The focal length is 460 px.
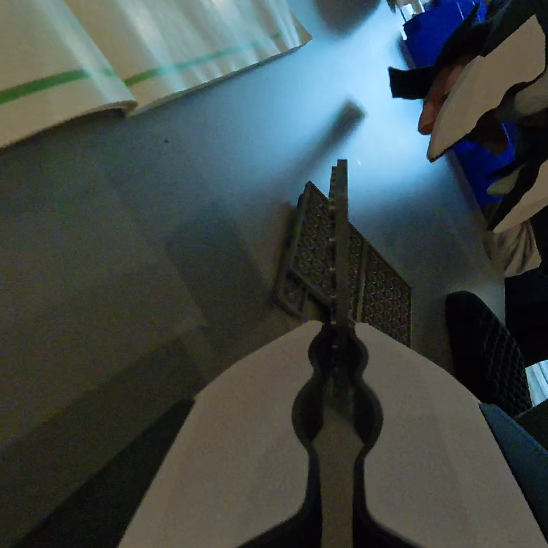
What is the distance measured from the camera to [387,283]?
0.872 ft

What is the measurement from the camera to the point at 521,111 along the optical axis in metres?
0.29

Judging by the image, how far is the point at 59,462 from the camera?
113 mm

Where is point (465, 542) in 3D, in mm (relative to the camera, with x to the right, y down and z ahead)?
(28, 39, 57)

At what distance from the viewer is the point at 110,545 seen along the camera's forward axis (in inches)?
2.52

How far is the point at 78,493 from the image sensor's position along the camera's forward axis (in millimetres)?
74

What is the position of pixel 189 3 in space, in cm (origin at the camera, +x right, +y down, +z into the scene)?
(-3.3, -11.5, 23.6)

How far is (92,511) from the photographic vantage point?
70mm

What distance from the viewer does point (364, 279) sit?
0.25 m

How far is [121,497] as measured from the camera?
72 mm

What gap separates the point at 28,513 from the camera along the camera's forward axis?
0.340ft

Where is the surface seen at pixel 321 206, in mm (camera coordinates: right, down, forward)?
(28, -33, 250)
